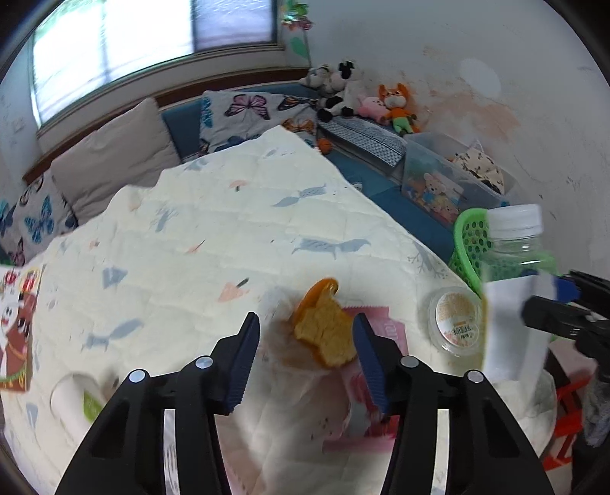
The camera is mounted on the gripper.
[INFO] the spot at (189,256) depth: 262 mm
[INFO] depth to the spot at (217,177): 368 mm
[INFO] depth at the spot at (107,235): 286 mm
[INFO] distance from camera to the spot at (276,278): 244 mm
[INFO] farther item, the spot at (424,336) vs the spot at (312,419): the spot at (424,336)
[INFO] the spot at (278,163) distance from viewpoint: 395 mm
